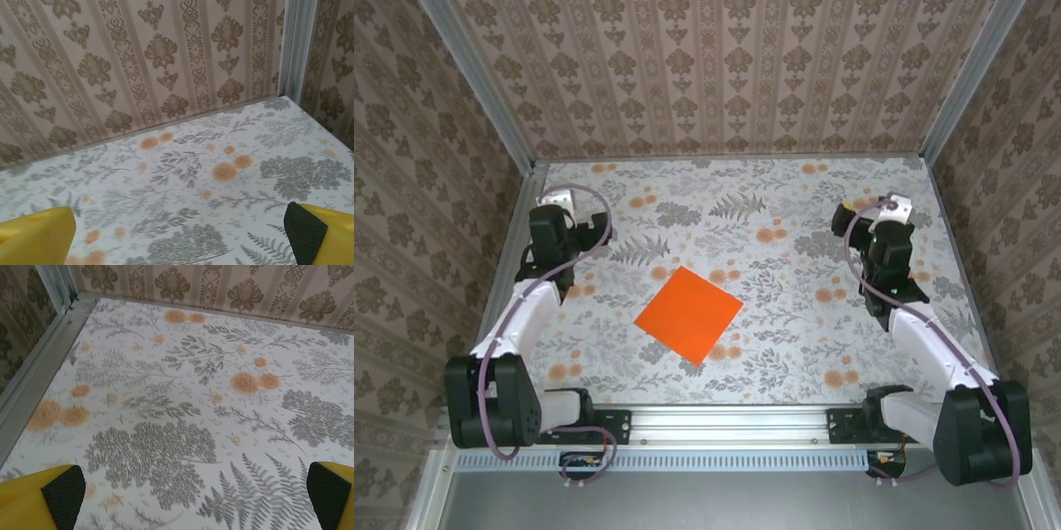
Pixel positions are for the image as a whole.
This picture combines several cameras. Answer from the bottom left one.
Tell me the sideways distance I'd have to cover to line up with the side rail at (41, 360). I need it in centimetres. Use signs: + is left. +23.1
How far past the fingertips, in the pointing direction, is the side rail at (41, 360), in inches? 10.3
